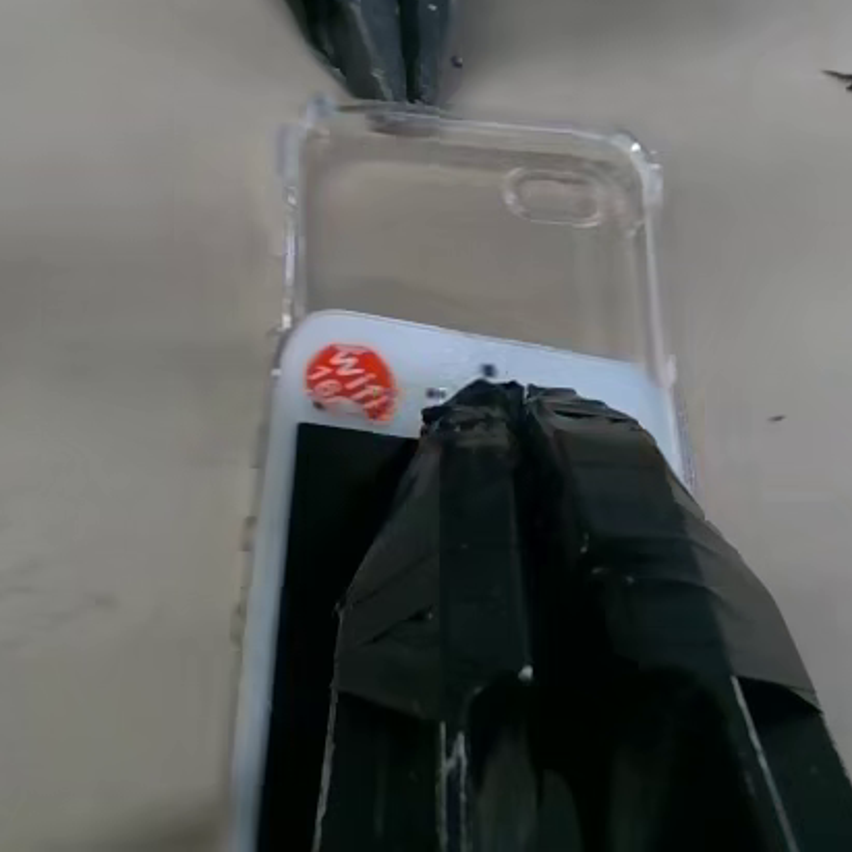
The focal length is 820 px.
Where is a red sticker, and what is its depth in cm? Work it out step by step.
Pixel: (349, 380)
Endpoints: (305, 369), (394, 389)
Size in pixels = sqrt((394 - 305)^2 + (389 - 369)^2) = 91 px
Actual size: about 1.1 cm
Depth = focal length * actual size / size in pixels = 820 * 1.1 / 91 = 9.9 cm
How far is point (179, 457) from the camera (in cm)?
10.6
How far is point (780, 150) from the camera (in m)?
0.142
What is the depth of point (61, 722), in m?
0.093
